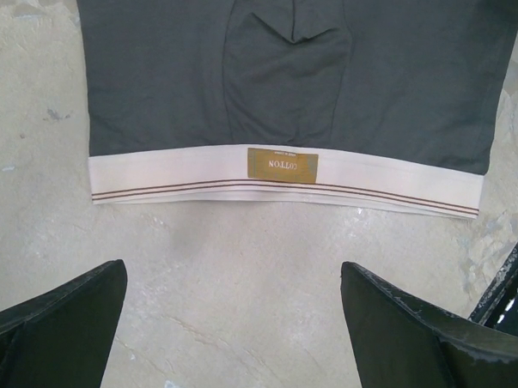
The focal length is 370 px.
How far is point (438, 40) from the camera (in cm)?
29.4
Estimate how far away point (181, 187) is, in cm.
28.8
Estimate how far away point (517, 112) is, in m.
0.302
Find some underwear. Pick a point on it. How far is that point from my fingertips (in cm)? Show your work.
Where the fingertips would meet: at (232, 269), depth ~ 14.8 cm
Underwear: at (295, 100), depth ~ 28.9 cm
Ahead = object depth - fingertip depth = 28.9 - 14.8 = 14.1 cm
Right of the fingertips ~ 4.2 cm
Down from the fingertips ~ -10.8 cm
Total distance = sqrt(ahead**2 + right**2 + down**2) = sqrt(14.1**2 + 4.2**2 + (-10.8)**2) = 18.3 cm
